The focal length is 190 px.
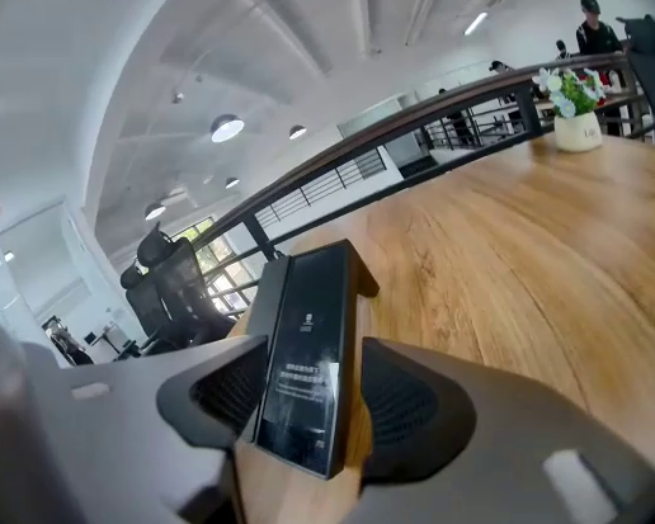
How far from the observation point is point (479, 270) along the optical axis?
21.1cm

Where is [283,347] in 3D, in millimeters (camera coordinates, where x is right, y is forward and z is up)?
(-40, 168, -79)

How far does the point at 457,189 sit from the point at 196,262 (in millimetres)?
1131

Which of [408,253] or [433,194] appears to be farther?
[433,194]

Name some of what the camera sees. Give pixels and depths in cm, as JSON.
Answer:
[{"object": "telephone", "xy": [306, 353], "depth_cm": 15.5}]

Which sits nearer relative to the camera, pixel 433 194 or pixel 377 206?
pixel 433 194

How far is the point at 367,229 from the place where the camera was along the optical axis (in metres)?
0.502

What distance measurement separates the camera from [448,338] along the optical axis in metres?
0.170

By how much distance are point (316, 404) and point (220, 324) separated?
962mm

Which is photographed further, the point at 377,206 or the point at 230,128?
the point at 230,128

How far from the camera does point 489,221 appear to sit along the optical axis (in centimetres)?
26.7

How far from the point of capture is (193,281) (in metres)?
0.901

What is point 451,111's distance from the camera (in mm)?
494

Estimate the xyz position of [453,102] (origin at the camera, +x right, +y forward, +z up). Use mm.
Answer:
(445, 466, 532)

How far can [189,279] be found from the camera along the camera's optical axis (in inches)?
35.58

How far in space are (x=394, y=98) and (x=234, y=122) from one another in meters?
5.437

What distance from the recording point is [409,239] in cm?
35.6

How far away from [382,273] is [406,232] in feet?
0.420
